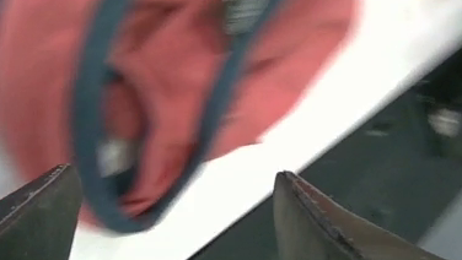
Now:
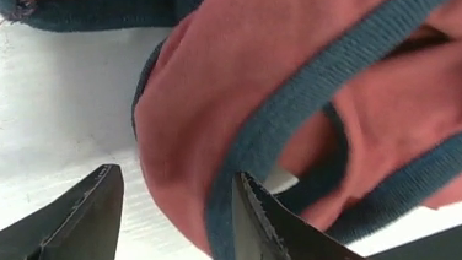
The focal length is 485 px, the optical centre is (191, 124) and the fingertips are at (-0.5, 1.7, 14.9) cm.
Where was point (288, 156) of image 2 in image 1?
[117, 126]
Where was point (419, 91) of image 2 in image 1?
[183, 49]
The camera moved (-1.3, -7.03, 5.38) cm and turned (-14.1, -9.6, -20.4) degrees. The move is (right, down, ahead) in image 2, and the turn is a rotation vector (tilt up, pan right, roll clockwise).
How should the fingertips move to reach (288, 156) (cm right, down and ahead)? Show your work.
Same point in image 1: (117, 126)
Lens distortion: small
Corrected for the turn = (117, 126) rotated by (14.1, 9.6, 20.4) degrees = (222, -5)
Disparity in y = -5 - 156 = -161 px
Pixels from centre = -5 - 124 = -129 px
Depth = (focal length × move down - pixels from centre × move ahead) / disparity = (485 × (-7.03) - (-129) × 5.38) / (-161) = (-3409.55 - (-694.02)) / (-161) = -2715.53 / (-161) = 16.9 cm
Right of the camera = (x - centre x) × depth / focal length = (288 - 191) × 16.9 / 485 = 3.4 cm
Down from the camera = (y - centre y) × depth / focal length = (156 - 124) × 16.9 / 485 = 1.1 cm
From the fingertips = (right, down, depth) - fingertips = (3.4, 1.1, 16.9) - (-0.5, 1.7, 14.9) = (3.9, -0.6, 2.0) cm
Between the fingers? no
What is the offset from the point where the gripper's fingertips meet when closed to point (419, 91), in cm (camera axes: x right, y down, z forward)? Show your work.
Same point in image 1: (183, 49)
Lens distortion: small
Corrected for the turn = (183, 49) rotated by (14.1, 9.6, 20.4) degrees = (318, -63)
Disparity in y = -63 - 91 = -154 px
Pixels from centre = -63 - 124 = -187 px
Depth = (focal length × move down - pixels from centre × move ahead) / disparity = (485 × (-7.03) - (-187) × 5.38) / (-154) = (-3409.55 - (-1006.06)) / (-154) = -2403.49 / (-154) = 15.6 cm
Right of the camera = (x - centre x) × depth / focal length = (419 - 191) × 15.6 / 485 = 7.3 cm
Down from the camera = (y - centre y) × depth / focal length = (91 - 124) × 15.6 / 485 = -1.1 cm
From the fingertips = (right, down, depth) - fingertips = (7.3, -1.1, 15.6) - (-0.5, 1.7, 14.9) = (7.8, -2.8, 0.7) cm
Between the fingers? no
